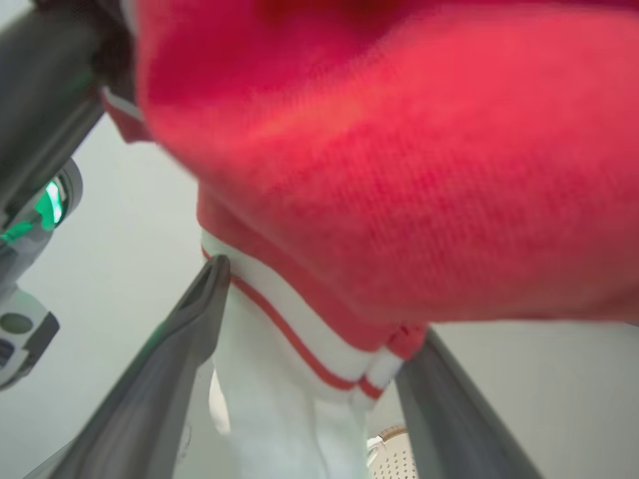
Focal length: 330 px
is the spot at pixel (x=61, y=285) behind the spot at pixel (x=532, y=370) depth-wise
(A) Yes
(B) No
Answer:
B
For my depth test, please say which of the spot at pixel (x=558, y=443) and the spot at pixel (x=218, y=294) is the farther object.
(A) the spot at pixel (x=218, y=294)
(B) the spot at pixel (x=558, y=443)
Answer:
B
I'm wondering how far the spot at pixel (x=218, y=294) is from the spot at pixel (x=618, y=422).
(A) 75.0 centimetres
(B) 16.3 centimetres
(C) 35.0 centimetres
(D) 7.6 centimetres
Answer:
A
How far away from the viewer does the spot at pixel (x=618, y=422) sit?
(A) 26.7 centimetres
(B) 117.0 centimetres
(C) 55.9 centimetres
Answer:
C
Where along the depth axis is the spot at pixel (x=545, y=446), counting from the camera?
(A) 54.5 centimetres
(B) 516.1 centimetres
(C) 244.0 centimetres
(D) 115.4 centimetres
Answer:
A
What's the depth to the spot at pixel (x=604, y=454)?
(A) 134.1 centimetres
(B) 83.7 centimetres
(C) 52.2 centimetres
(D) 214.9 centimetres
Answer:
C
